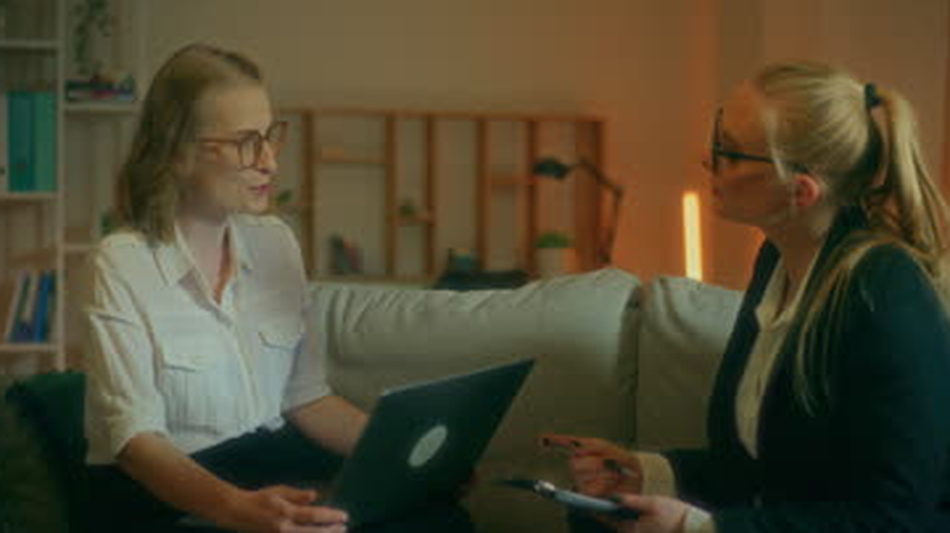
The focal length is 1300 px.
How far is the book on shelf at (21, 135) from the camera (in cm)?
456.2
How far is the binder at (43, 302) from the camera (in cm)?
461.7
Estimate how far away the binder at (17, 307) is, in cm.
466.0
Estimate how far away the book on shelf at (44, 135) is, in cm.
456.6
